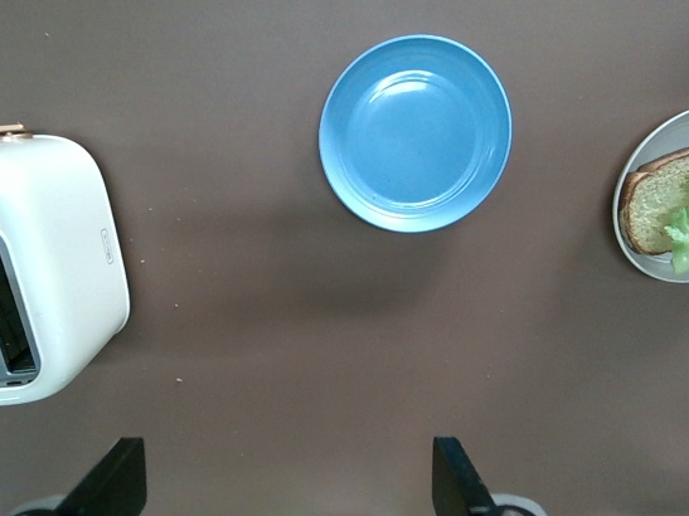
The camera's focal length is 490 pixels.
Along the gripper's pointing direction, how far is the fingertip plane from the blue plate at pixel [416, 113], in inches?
14.4 inches
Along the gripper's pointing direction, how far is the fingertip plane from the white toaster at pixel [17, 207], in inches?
8.8 inches
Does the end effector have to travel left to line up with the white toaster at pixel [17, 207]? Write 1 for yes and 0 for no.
1
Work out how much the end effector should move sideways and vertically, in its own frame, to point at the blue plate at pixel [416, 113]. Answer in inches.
4.3 inches to the right, 7.4 inches up
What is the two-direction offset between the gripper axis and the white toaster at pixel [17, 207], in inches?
9.0 inches to the left, 3.4 inches up
